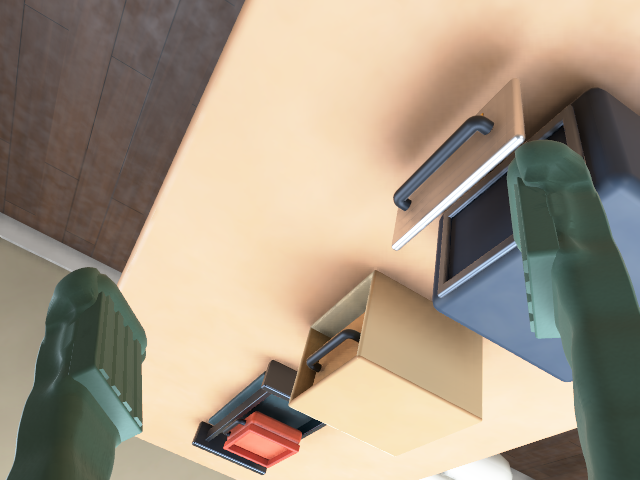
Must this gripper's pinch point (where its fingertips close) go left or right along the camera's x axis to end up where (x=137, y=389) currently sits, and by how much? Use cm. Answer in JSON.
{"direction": "left", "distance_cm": 4.0}

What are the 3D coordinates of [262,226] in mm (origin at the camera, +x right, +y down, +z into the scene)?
(-49, -11, 439)

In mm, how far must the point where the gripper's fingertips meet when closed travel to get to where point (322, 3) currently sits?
211

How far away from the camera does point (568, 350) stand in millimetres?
89

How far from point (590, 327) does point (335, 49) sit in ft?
0.89

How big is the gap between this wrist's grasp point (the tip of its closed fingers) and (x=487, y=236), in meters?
0.20

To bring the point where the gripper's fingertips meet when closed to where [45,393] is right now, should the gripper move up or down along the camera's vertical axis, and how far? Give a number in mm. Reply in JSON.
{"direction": "down", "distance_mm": 27}

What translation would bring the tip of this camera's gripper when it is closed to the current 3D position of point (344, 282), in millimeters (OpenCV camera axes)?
(24, 35, 332)

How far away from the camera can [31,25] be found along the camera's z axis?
126.6 cm

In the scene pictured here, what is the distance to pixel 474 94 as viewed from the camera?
12.37 inches

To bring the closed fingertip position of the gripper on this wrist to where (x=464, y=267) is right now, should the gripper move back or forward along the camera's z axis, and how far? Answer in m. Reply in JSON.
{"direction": "forward", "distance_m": 0.176}

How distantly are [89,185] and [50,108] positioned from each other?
275 millimetres

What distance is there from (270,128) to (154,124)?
1.14m

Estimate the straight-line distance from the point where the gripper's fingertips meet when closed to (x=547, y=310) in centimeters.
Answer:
6.0

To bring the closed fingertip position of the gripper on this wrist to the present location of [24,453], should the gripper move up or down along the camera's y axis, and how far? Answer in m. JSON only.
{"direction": "down", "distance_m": 0.034}

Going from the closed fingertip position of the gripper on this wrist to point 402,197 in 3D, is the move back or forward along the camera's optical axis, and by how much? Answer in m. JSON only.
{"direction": "forward", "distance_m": 0.174}

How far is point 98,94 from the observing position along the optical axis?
53.99 inches

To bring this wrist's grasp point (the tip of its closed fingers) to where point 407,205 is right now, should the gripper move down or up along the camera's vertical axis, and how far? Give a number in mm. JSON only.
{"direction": "up", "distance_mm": 24}

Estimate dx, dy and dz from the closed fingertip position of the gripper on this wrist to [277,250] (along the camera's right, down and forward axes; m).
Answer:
(-0.035, 0.006, 0.321)

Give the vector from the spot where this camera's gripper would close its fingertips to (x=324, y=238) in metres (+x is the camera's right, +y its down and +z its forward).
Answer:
(0.006, -0.004, 0.297)
